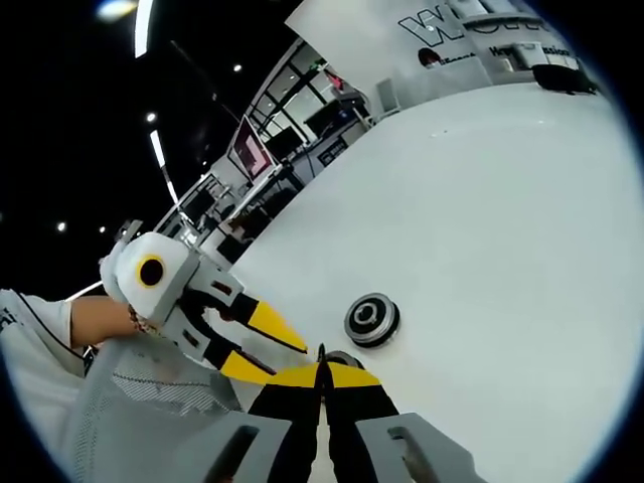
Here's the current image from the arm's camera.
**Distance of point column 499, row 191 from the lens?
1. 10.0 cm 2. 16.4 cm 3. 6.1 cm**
2.

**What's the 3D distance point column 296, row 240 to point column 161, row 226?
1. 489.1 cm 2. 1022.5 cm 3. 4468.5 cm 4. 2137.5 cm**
1.

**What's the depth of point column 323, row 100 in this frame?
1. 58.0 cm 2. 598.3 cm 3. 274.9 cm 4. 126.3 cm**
3.

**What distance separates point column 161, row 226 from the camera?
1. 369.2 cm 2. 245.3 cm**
1.

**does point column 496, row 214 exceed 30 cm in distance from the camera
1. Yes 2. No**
2.

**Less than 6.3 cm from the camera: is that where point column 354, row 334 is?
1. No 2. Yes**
1.

